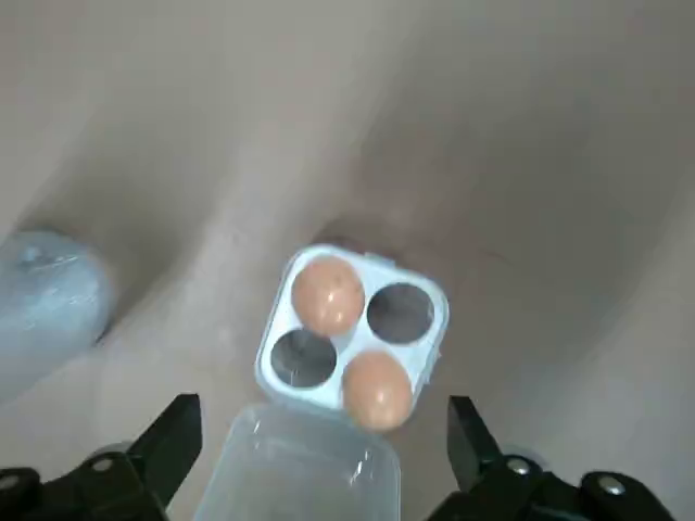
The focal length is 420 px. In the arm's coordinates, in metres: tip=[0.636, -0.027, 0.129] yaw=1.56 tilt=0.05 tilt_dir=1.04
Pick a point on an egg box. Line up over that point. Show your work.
Egg box: pixel (300, 364)
Spot straight below the gripper: (330, 335)
Offset right in the image ≈ -0.020 m
Offset up in the image ≈ -0.030 m
Image right, in the arm's axes = (cos(yaw), sin(yaw)) = (cos(1.56), sin(1.56)) = (0.011, 1.000)
Image up, in the arm's axes = (-sin(yaw), cos(yaw)) = (-1.000, 0.011)
Move = offset right * image right + offset up * image up = -0.020 * (0.011, 1.000) + (-0.030) * (-1.000, 0.011) = (0.030, -0.020) m
Goal = tip + move = (0.636, -0.027) + (0.030, -0.020) = (0.666, -0.047) m
Length of the move = sqrt(0.030^2 + (-0.020)^2) = 0.036 m
Lined up before the move (within 0.02 m)? 0.036 >= 0.02, so no
